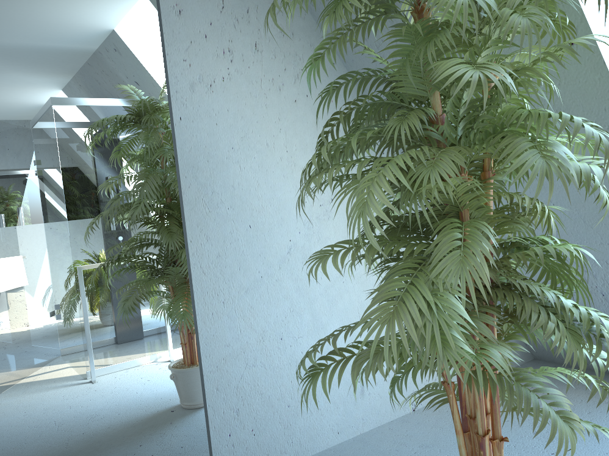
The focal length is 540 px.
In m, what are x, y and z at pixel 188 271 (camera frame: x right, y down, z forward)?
(-0.47, 0.18, 2.18)

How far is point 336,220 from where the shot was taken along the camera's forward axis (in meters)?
2.59

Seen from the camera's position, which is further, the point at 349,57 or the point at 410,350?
the point at 349,57

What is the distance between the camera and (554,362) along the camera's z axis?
11.0 ft

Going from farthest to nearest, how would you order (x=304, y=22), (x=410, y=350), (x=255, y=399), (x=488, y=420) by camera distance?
(x=304, y=22) > (x=255, y=399) > (x=488, y=420) > (x=410, y=350)

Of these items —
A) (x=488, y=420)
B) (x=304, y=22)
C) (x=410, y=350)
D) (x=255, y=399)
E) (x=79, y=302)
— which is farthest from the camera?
(x=304, y=22)

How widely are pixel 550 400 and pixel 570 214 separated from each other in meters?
1.04

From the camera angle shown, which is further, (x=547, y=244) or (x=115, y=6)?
(x=115, y=6)

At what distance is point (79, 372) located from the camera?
1.94m

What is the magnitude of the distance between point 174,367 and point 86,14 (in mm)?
1369

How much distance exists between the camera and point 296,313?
2446 mm

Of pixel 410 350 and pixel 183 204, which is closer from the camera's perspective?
pixel 410 350

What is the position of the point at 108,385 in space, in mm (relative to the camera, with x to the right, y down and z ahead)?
(-720, 581, 1993)

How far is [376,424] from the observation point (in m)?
2.71

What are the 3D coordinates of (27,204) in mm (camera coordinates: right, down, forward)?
(-949, -80, 1851)

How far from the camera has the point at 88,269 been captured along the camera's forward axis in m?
1.96

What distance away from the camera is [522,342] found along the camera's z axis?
3.40 metres

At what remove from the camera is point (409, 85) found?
1.46 m

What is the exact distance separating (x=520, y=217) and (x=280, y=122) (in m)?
1.16

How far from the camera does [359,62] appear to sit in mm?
2553

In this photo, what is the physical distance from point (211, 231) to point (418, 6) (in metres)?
1.20

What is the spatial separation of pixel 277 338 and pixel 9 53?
150 centimetres

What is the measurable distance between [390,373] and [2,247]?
186cm
